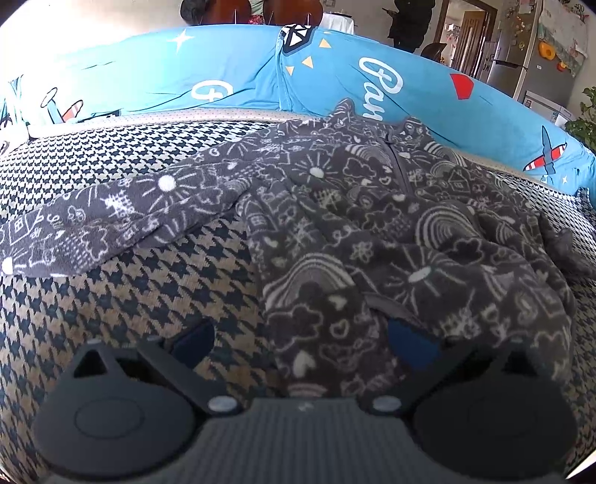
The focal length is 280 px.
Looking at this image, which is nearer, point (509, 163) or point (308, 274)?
point (308, 274)

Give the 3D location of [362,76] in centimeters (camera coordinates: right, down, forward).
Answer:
(9.9, -30.9, 39.6)

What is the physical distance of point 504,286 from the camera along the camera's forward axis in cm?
13.0

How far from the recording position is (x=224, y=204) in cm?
22.5

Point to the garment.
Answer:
(372, 223)

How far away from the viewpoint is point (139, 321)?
16.0 centimetres

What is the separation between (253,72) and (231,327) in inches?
16.38

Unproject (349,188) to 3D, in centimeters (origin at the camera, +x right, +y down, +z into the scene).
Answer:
(4.7, -7.1, 28.1)

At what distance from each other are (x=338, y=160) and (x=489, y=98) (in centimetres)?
42.1

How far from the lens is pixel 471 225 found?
19.8cm

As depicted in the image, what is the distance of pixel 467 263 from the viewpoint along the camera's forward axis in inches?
6.52

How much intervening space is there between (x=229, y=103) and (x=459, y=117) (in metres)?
0.430

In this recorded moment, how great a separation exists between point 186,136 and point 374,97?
12.50 inches

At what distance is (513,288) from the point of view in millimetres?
127

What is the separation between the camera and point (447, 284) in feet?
0.469

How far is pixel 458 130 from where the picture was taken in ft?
1.445

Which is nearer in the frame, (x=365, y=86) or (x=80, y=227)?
(x=80, y=227)

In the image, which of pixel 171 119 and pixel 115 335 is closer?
pixel 115 335
